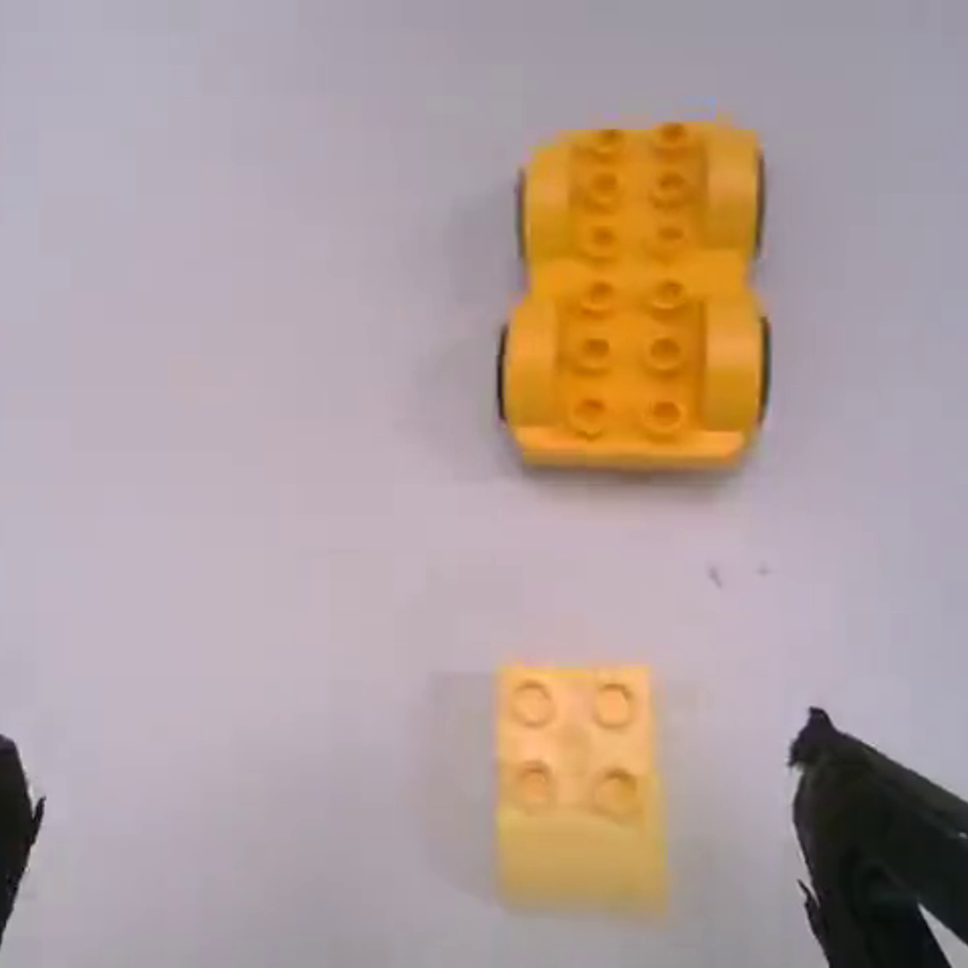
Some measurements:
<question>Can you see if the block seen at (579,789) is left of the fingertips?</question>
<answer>no</answer>
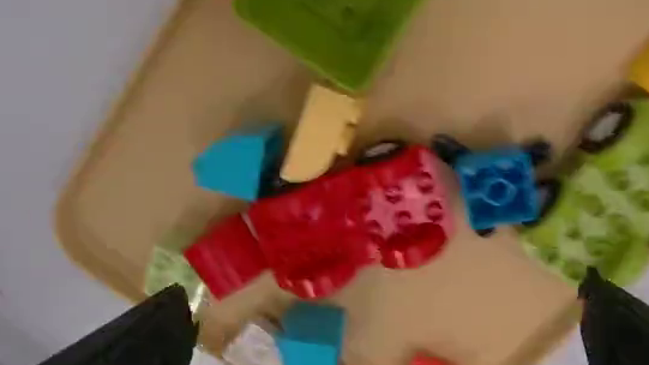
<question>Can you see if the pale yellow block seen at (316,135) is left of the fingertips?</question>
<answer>yes</answer>
